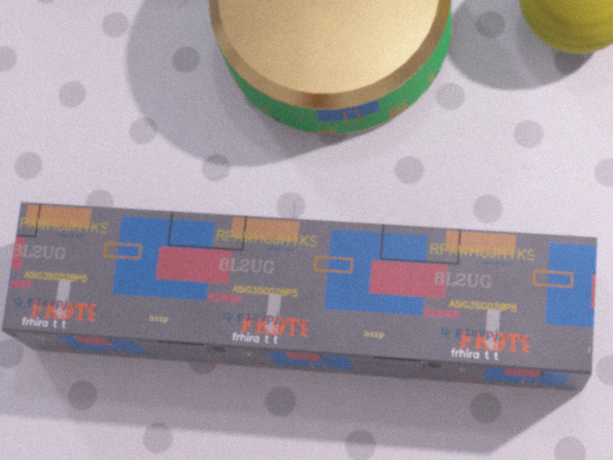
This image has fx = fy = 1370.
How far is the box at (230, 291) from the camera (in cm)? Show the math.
Real span ≈ 19.1 cm
Edge pixels: (9, 278), (593, 314)
Apparent span = √((593 - 9)² + (314 - 278)²) = 585 px
Depth = focal length · real span / apparent span = 1370 · 19.1 / 585 = 44.7 cm
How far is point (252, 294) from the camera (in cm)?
44.7
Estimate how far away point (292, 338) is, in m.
0.441
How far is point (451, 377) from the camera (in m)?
0.460
